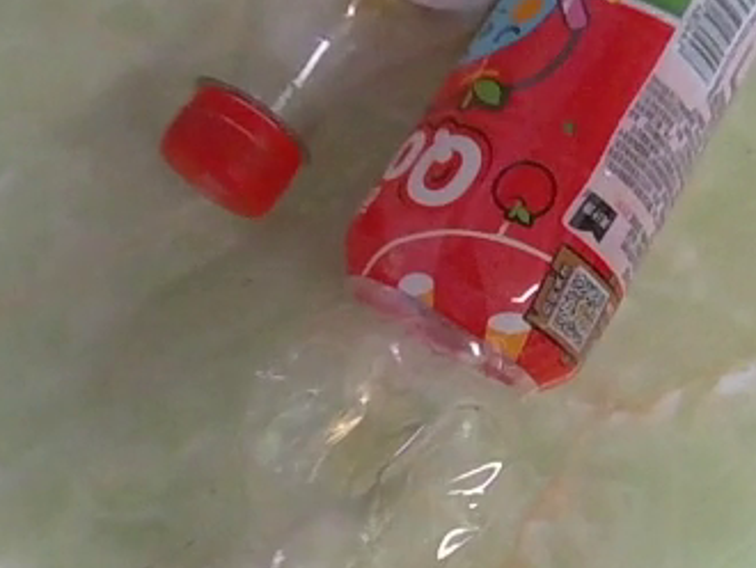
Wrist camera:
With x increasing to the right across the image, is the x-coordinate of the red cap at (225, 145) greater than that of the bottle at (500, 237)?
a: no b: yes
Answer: a
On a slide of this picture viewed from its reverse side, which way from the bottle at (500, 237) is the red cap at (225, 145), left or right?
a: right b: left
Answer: a
